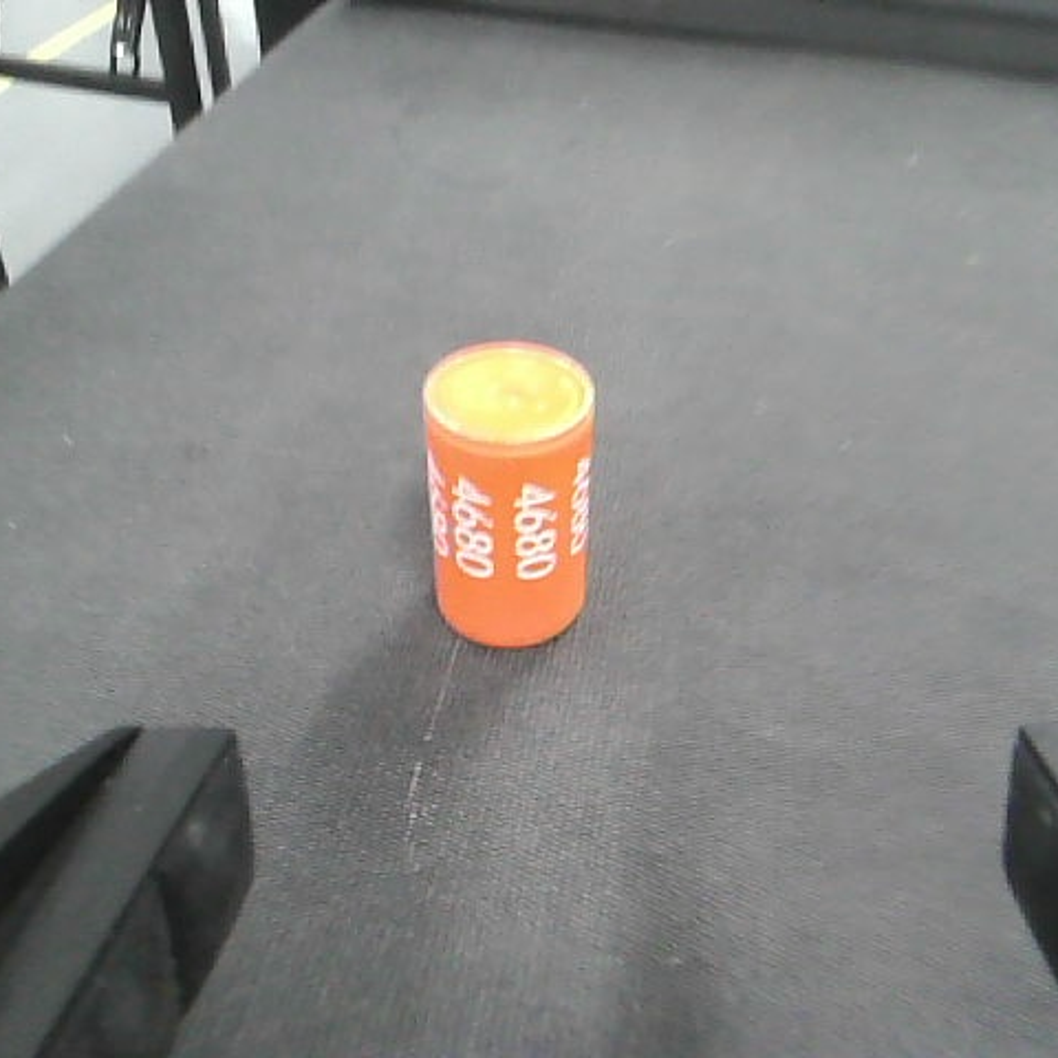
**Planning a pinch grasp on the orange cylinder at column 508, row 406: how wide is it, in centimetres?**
I'd put it at 4.1 centimetres.

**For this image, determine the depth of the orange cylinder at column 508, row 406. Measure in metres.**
Approximately 0.274 metres.

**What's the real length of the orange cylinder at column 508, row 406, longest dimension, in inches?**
I'd put the orange cylinder at column 508, row 406 at 3.3 inches.

